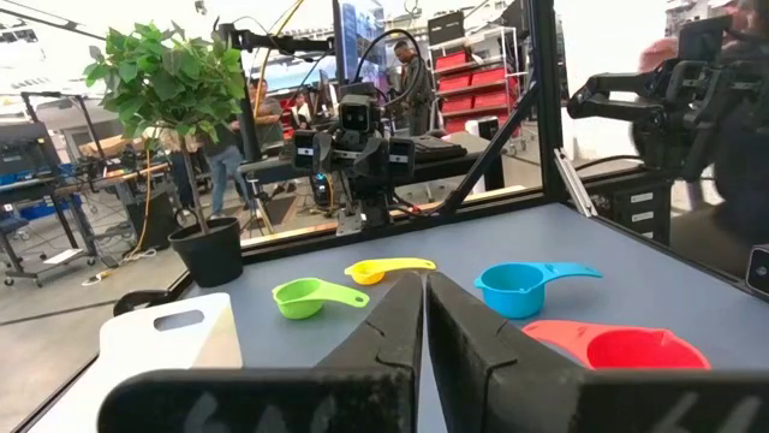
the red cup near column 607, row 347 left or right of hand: right
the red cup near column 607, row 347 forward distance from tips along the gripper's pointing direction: 160mm
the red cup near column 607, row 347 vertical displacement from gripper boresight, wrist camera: 145mm down
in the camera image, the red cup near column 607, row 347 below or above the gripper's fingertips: below
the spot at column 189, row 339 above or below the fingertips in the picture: below
